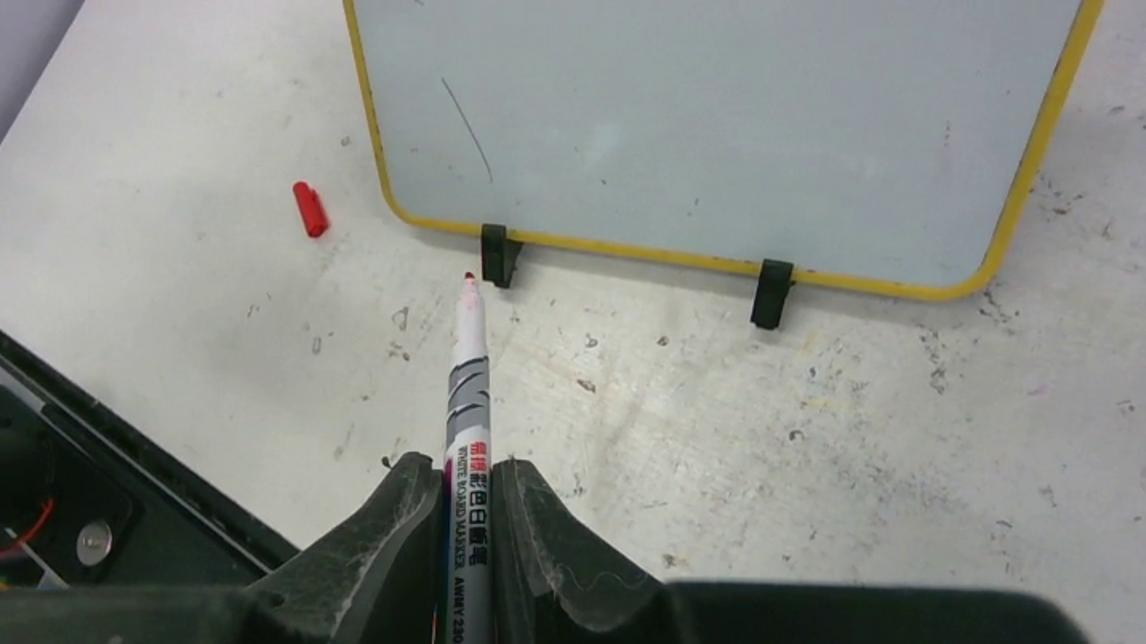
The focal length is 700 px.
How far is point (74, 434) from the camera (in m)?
0.492
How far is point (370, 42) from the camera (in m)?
0.347
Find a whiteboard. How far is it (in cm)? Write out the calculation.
Pixel: (722, 135)
Edges: (376, 148), (1042, 148)
Span in the image = 1042 − 376 = 666 px
True span ≈ 29.6 cm
Depth = focal length × true span / span in the image = 700 × 29.6 / 666 = 31.1 cm
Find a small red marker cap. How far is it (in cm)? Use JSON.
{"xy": [308, 201], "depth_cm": 45.7}
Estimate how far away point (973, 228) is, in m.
0.270
